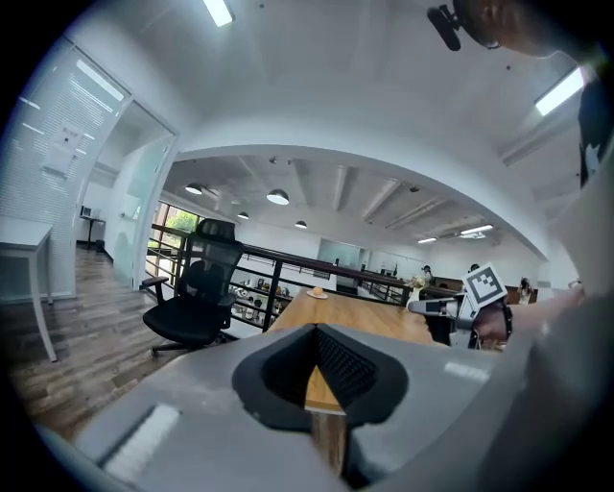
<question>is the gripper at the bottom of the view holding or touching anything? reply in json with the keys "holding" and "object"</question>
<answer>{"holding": false, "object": null}</answer>
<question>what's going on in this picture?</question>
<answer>a fisheye view from a gripper shows a bright office space with a wooden table, a black office chair by a railing, and a person at the right next to another gripper with a square black and white marker.</answer>
<question>distance from the spot at 384,126 to the spot at 410,258, in metres?</question>
<answer>6.32 meters</answer>
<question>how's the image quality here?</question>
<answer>it's brightly lit but a bit soft, with strong fisheye distortion and dark corners.</answer>
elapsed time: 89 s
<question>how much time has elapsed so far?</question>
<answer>89 seconds have elapsed.</answer>
